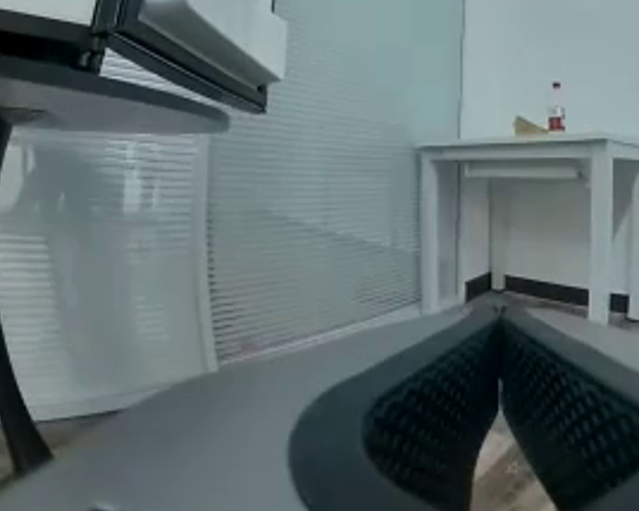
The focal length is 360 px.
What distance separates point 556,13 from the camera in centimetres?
111.1

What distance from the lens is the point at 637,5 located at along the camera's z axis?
0.804 m

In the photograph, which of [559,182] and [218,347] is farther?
[559,182]

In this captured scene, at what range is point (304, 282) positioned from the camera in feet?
4.312

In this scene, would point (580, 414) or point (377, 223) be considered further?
point (377, 223)

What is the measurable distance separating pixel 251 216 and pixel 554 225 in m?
1.275

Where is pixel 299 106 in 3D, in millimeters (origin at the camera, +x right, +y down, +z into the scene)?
(-89, -468, 1164)

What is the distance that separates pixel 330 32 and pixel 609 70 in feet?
3.821

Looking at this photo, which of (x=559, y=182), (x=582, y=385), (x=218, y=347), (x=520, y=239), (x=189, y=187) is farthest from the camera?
(x=520, y=239)

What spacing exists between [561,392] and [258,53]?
0.609 metres

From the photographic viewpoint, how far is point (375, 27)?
1200mm

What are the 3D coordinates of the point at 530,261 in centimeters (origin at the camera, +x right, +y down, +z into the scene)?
(98.3, 8.3, 158.4)

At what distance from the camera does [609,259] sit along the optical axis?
805 millimetres

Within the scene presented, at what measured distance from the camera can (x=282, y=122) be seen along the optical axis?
1.153m

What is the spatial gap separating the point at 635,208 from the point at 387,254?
103.9cm

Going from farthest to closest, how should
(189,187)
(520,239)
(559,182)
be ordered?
(520,239), (559,182), (189,187)

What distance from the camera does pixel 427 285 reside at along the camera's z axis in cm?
150.1

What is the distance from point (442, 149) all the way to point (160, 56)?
109.1 centimetres

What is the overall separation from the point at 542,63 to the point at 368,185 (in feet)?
3.215

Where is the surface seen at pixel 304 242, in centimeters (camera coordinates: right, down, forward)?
(-5.1, -4.3, 128.3)

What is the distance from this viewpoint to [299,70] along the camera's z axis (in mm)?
1128

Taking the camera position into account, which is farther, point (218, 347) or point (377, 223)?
point (377, 223)

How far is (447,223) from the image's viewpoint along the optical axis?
5.156 ft
